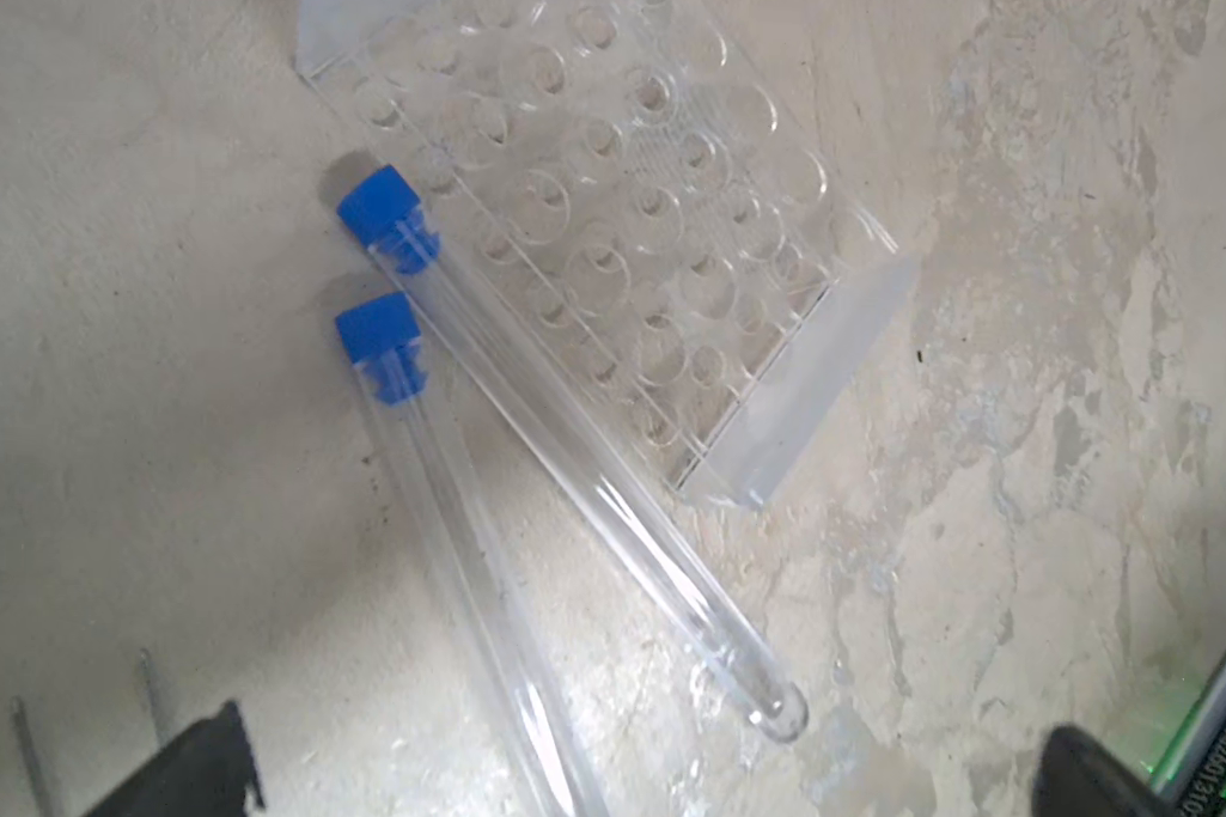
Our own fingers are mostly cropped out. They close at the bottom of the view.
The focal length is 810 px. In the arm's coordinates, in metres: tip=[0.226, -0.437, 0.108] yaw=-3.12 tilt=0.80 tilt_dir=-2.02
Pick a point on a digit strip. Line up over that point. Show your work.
Digit strip: pixel (1202, 794)
Where the gripper would land: (454, 658)
Offset right in the picture ~ 0.247 m
Offset up in the picture ~ -0.056 m
Picture right, in the arm's axes = (cos(yaw), sin(yaw)) = (cos(-3.12), sin(-3.12)) = (-1.000, -0.022)
Picture up, in the arm's axes = (-sin(yaw), cos(yaw)) = (0.022, -1.000)
Move = offset right * picture right + offset up * picture up = 0.247 * (-1.000, -0.022) + (-0.056) * (0.022, -1.000) = (-0.248, 0.051) m
Target = tip + move = (0.226, -0.437) + (-0.248, 0.051) = (-0.022, -0.386) m
Length of the move = sqrt((-0.248)**2 + 0.051**2) = 0.253 m
Lined up to begin with (within 0.02 m)? 0.253 >= 0.02, so no
